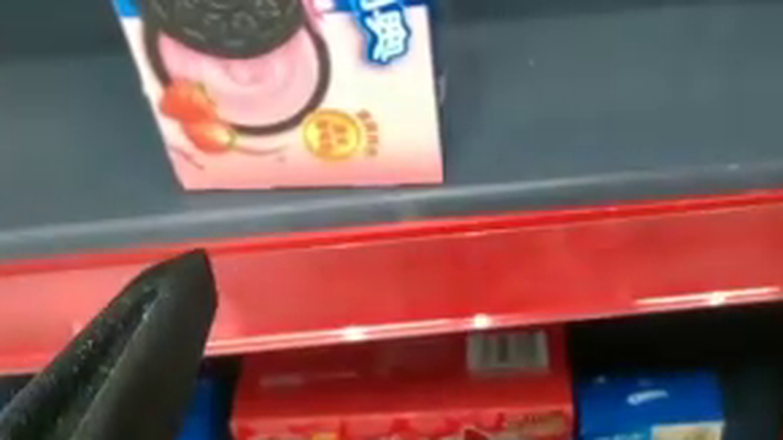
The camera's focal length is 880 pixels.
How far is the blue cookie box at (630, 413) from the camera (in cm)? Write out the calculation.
True size ≈ 9.8 cm
Opposite edges: (579, 413), (722, 413)
Size in the image = 722 - 579 = 143 px
Depth = focal length · true size / size in the image = 880 · 9.8 / 143 = 60.3 cm
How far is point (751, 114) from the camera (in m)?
0.344
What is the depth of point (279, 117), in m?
0.312
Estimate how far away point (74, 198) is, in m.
0.336
